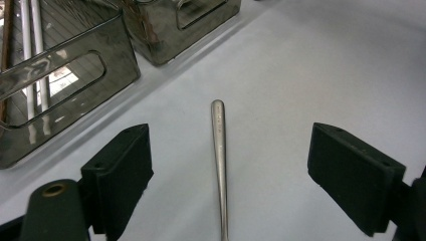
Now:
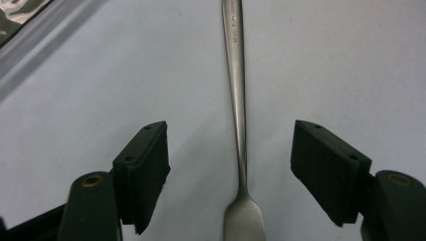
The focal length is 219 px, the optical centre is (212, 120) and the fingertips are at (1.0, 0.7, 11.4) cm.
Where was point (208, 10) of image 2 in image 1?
[202, 111]
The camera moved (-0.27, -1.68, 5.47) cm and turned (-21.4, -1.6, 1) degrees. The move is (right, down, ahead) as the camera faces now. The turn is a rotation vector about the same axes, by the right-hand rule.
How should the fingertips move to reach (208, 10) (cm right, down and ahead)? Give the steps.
Match in image 1: (202, 111)
Lens distortion: small, but there's too little parallax to triangulate reliably
Depth by eye ≈ 14.4 cm
Right of the camera = (x - centre x) * depth / focal length = (208 - 212) * 14.4 / 219 = -0.3 cm
Down from the camera = (y - centre y) * depth / focal length = (10 - 120) * 14.4 / 219 = -7.2 cm
From the fingertips = (right, down, depth) - fingertips = (-0.3, -7.2, 14.4) - (1.0, 0.7, 11.4) = (-1.3, -7.9, 3.0) cm
Between the fingers? no
